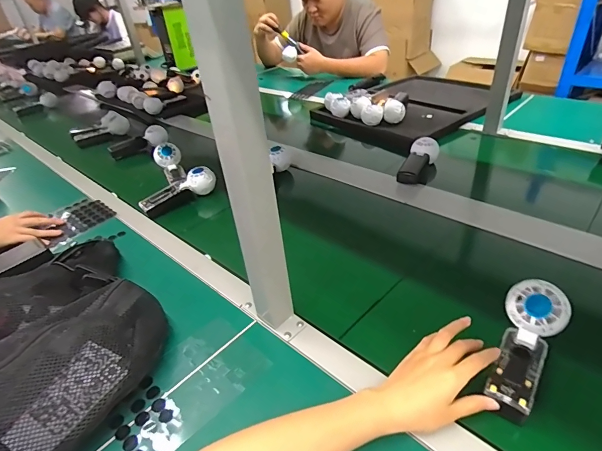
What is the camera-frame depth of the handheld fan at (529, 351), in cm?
42.1
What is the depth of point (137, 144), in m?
1.121
